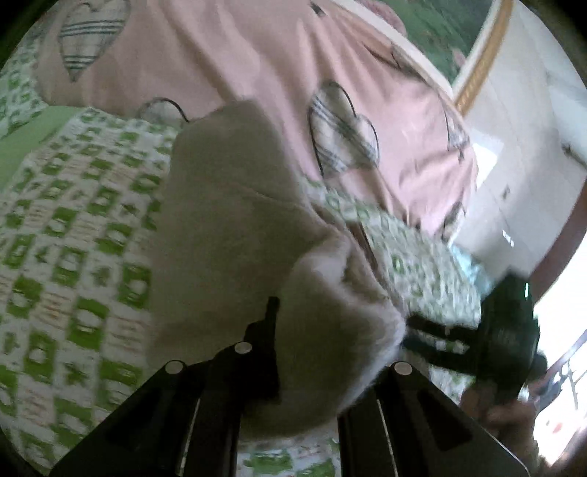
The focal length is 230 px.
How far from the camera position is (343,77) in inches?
13.23

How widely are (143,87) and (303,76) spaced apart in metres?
0.290

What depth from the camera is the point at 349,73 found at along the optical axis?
336 mm

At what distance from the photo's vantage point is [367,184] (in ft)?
1.662

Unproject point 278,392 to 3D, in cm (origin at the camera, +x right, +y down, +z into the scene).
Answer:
(-0.4, 5.7, 7.7)

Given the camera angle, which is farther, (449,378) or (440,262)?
(440,262)

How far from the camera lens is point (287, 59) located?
0.292 m

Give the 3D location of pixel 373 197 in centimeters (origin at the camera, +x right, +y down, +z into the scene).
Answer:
(21.4, -12.3, 53.7)

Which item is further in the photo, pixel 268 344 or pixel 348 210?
pixel 348 210

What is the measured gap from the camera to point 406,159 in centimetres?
50.6

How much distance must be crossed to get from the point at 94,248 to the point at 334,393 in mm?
234

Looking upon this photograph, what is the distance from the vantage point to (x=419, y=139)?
0.486m

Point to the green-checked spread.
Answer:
(73,228)

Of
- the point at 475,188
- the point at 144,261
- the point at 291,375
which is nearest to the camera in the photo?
the point at 291,375

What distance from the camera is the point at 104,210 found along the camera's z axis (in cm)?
19.4

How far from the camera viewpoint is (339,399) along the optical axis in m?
0.063

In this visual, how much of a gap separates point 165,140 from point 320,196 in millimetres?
311

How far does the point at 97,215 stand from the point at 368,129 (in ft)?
1.616

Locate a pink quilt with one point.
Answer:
(220,55)
